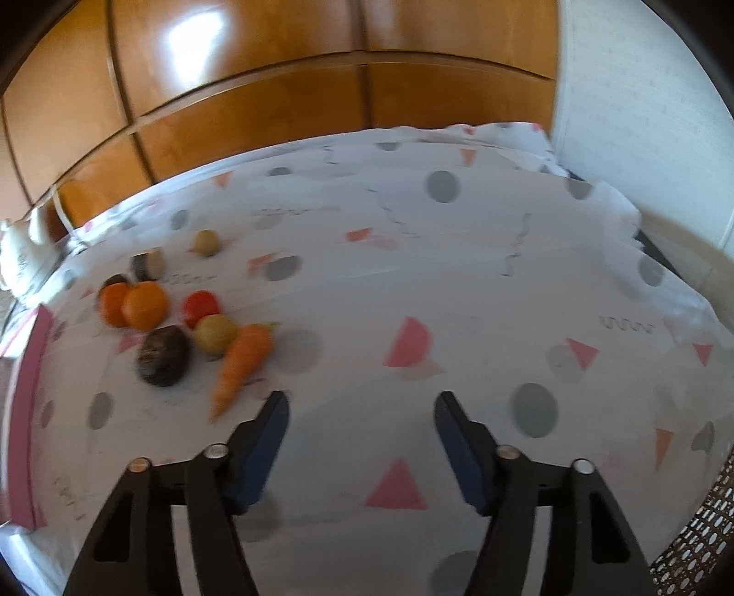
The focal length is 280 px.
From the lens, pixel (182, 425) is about 129 mm away.
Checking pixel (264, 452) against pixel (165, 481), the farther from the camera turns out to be pixel (264, 452).
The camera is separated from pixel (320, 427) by 127 mm.
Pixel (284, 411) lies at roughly 105 mm from the camera.
